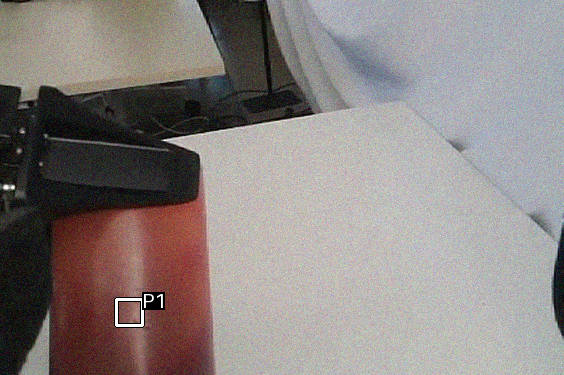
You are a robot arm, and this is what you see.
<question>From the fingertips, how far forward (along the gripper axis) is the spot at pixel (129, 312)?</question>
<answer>10.0 centimetres from the fingertips.</answer>
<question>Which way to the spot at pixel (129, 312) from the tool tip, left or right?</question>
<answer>From what I can see, left.</answer>
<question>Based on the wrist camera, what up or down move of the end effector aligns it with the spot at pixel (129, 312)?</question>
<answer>8.4 centimetres down.</answer>
